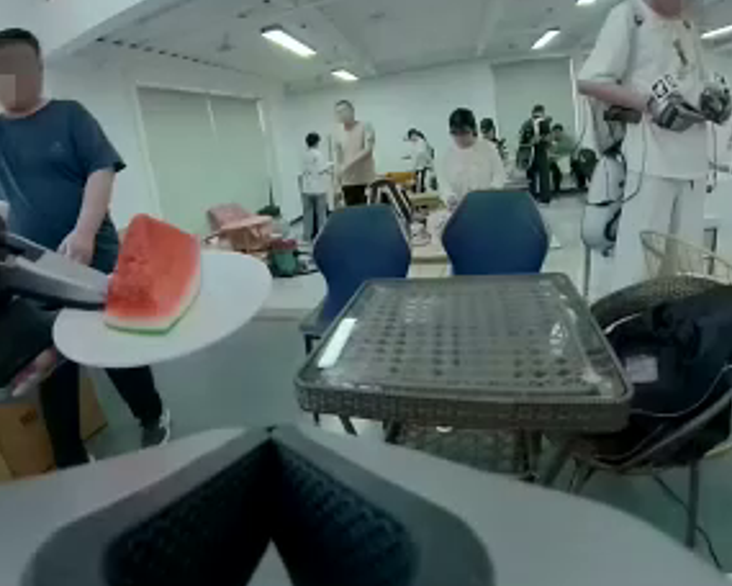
Prompt: is point [550, 96] more distant from the lens than point [327, 335]
Response: yes

Prompt: Calculate the distance from point [139, 235] to point [461, 212].
Response: Looks like 165 cm.

Prompt: Can you see a plate?
Response: yes

Prompt: Need to know if point [168, 150] is further from the camera than the slice.
Response: yes

